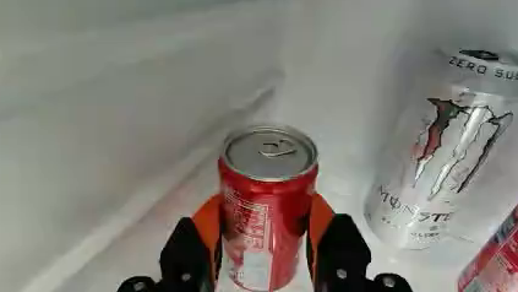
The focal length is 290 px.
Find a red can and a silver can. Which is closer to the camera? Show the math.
Red can: pixel (266, 248), depth ≈ 13.8 cm
Silver can: pixel (458, 114), depth ≈ 17.4 cm
Depths: 13.8 < 17.4
Closer: red can
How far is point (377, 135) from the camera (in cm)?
26.9
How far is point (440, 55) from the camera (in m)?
0.180
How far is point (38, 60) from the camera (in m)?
0.087
